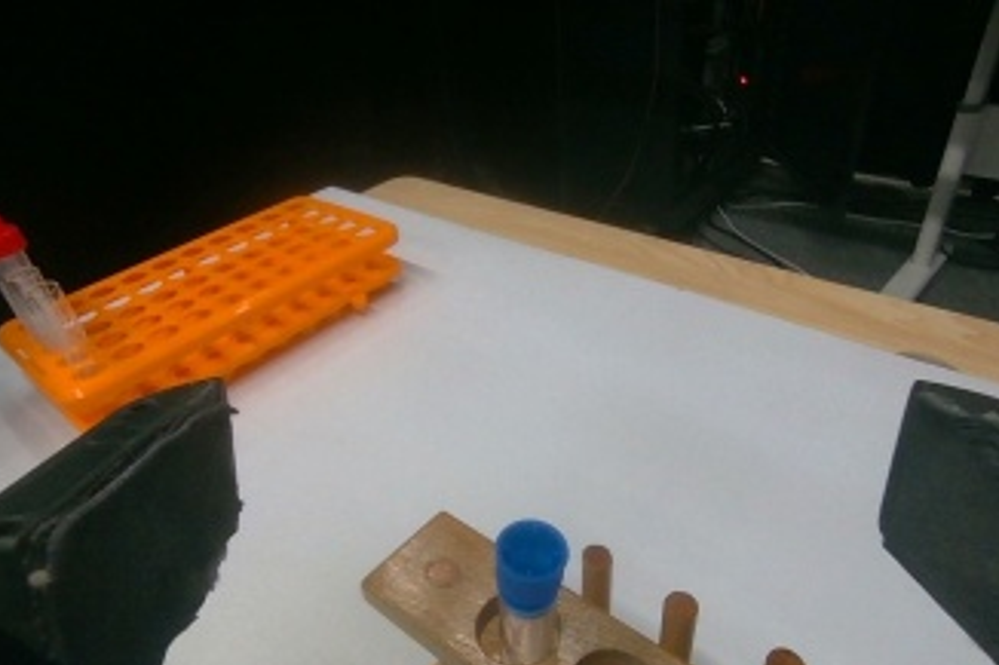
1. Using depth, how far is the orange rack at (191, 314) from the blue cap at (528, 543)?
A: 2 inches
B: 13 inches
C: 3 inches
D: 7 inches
B
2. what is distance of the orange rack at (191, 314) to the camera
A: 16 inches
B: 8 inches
A
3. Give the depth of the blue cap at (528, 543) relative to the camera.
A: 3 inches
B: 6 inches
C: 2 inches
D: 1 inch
B
